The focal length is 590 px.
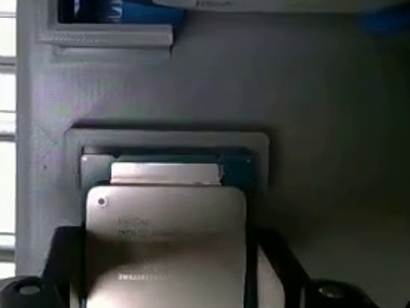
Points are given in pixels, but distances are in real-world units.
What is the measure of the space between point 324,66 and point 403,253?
61 millimetres

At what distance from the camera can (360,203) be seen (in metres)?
0.19

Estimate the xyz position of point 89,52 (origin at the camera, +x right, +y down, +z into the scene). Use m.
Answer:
(-0.035, -0.030, 0.172)

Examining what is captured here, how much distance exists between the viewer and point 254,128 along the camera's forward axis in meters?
0.18

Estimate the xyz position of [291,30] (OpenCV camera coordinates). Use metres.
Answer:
(0.025, -0.037, 0.176)

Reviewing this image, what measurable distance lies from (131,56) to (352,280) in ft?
0.31

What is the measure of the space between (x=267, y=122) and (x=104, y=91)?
50mm

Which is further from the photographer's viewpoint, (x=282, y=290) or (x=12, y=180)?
(x=12, y=180)

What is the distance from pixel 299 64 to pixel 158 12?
1.81 inches

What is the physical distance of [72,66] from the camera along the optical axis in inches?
6.79

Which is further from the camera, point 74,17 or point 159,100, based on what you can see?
point 159,100

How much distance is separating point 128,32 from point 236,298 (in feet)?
0.24

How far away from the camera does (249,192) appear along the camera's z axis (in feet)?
0.53

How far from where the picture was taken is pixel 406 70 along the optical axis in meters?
0.18

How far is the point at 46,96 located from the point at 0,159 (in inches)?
1.10

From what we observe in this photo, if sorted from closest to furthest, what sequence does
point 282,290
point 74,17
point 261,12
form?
point 282,290, point 74,17, point 261,12

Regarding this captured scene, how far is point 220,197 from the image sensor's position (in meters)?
0.15

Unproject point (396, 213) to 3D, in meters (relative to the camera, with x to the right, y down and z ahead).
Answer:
(0.056, 0.017, 0.187)

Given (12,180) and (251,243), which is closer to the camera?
(251,243)

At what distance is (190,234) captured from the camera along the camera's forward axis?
0.15 m

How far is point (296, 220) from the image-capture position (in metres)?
0.19

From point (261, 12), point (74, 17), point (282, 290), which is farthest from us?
point (261, 12)

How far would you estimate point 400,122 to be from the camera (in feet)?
0.60
